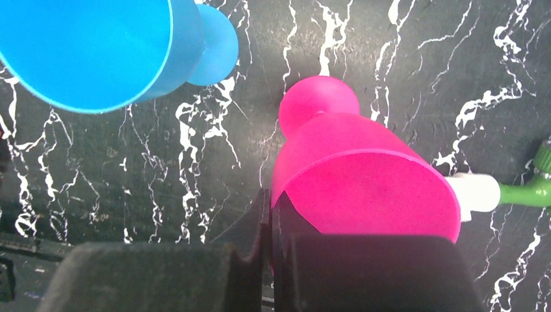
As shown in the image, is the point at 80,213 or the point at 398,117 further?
the point at 80,213

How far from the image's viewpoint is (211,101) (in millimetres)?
292

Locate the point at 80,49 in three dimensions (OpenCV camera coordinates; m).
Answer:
(-0.114, -0.064, 0.163)

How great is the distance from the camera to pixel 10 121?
313mm

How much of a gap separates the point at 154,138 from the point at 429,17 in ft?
0.98

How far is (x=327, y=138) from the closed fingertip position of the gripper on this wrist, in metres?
0.05

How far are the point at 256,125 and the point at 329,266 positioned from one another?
270 mm

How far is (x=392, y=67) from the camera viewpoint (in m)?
0.27

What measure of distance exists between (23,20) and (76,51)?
0.087ft

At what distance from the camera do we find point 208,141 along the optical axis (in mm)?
306

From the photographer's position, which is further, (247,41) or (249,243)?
(247,41)

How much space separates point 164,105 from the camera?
0.30m

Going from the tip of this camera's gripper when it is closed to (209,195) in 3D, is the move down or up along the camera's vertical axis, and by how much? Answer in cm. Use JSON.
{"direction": "down", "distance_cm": 2.5}

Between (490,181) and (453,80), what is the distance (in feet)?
0.34

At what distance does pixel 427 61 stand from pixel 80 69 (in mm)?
280

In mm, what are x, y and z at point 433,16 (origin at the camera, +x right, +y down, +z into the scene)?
(143, -130, 254)

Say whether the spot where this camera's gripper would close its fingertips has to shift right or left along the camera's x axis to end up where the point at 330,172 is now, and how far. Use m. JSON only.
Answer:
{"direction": "right", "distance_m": 0.043}

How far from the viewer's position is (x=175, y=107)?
29.6 cm

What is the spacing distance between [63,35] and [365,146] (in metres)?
0.17

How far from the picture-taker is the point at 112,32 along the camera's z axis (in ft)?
0.61

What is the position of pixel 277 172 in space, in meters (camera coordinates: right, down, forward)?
(0.001, 0.006, 0.132)

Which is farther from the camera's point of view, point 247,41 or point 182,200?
point 182,200

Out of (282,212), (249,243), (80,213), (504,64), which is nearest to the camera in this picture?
(249,243)

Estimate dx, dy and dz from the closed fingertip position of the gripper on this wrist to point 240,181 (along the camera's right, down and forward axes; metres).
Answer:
(-0.033, 0.008, 0.170)

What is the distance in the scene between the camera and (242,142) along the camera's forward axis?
304 mm

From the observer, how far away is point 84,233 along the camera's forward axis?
14.05 inches

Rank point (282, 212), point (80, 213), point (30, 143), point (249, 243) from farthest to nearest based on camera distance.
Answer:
1. point (80, 213)
2. point (30, 143)
3. point (282, 212)
4. point (249, 243)
